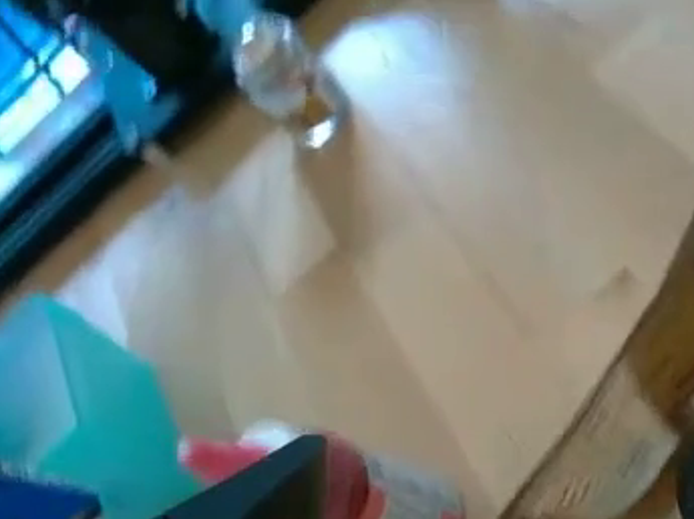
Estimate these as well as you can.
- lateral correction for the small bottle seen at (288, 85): 91 mm left.
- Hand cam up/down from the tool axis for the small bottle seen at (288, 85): Up.
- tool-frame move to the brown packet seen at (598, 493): 29 mm right; 34 mm down; 46 mm forward.
